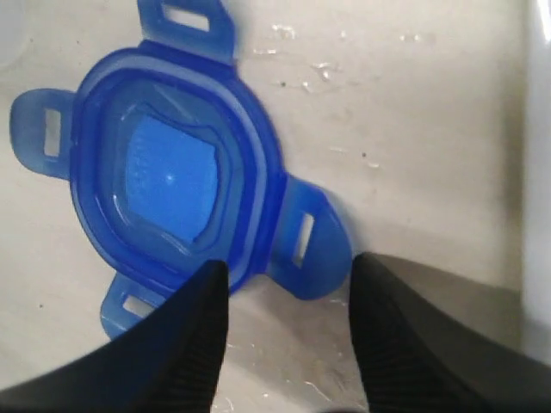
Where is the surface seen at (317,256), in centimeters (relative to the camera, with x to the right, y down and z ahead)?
(1.3, 2.0, 12.8)

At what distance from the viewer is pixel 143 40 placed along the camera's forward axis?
0.463 feet

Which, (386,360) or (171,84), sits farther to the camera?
(171,84)

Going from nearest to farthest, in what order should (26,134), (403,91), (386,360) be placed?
(386,360) < (403,91) < (26,134)

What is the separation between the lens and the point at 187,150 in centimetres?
14.2

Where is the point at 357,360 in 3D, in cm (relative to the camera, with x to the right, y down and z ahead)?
(2.2, 4.5, 11.2)

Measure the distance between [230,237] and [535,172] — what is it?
88 millimetres

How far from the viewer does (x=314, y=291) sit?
0.438 ft

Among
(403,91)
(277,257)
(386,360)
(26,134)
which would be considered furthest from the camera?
(26,134)

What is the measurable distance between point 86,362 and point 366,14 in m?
0.100

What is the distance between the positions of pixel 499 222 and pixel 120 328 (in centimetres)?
14.5

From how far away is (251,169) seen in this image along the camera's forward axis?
13.1cm

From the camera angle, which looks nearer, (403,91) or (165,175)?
(403,91)

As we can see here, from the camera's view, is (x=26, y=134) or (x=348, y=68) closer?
(x=348, y=68)

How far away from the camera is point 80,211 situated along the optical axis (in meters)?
0.167

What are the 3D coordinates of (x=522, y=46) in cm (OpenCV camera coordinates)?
(5.5, -3.2, 9.6)

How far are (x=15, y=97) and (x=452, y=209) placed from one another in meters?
0.170

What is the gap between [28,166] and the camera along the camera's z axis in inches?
7.10

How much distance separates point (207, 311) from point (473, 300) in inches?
2.84

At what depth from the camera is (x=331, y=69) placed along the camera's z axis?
0.118 meters

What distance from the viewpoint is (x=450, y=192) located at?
11.1 centimetres

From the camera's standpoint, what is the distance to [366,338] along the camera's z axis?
0.103 m
